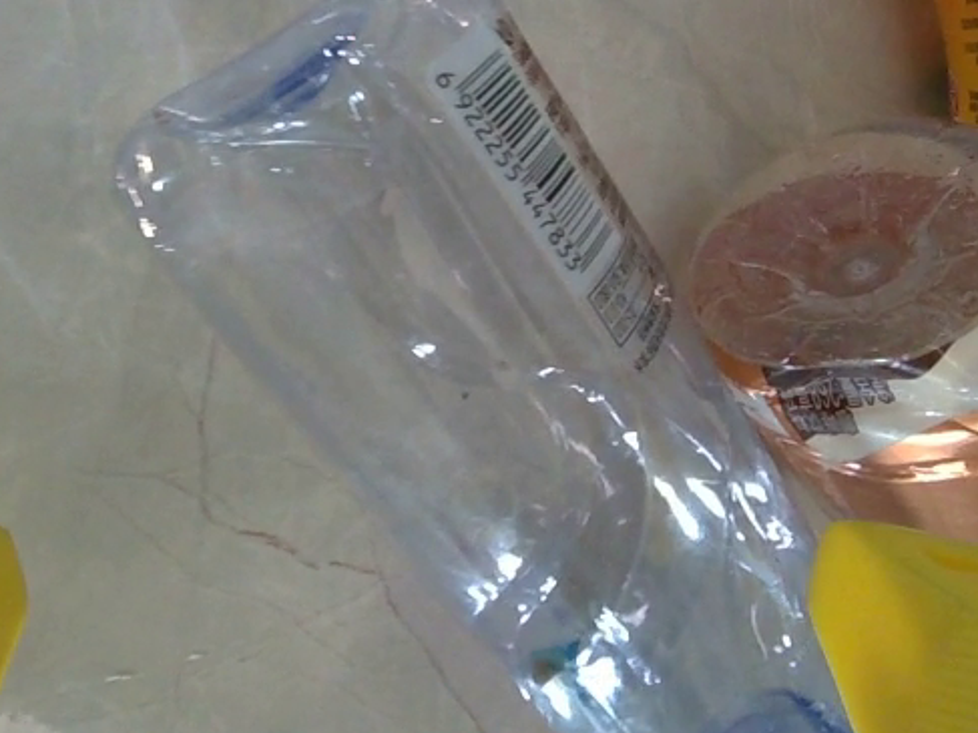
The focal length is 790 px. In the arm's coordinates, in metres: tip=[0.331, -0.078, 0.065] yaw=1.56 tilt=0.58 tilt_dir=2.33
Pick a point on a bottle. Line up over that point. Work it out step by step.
Bottle: pixel (382, 203)
Where the gripper would land: (296, 459)
Gap right in the picture ≈ -0.006 m, after correcting for the viewing angle (in raw pixels, the point is right of the landing spot)
Gap up in the picture ≈ 0.042 m
Picture right, in the arm's axes = (cos(yaw), sin(yaw)) = (cos(1.56), sin(1.56)) = (0.011, 1.000)
Picture up, in the arm's axes = (-sin(yaw), cos(yaw)) = (-1.000, 0.011)
Move = gap right × picture right + gap up × picture up = -0.006 × (0.011, 1.000) + 0.042 × (-1.000, 0.011) = (-0.042, -0.006) m
Target = tip + move = (0.331, -0.078) + (-0.042, -0.006) = (0.289, -0.084) m
Length of the move = √((-0.042)² + (-0.006)²) = 0.042 m
Lined up to begin with (within 0.02 m)? 0.042 ≥ 0.02, so no
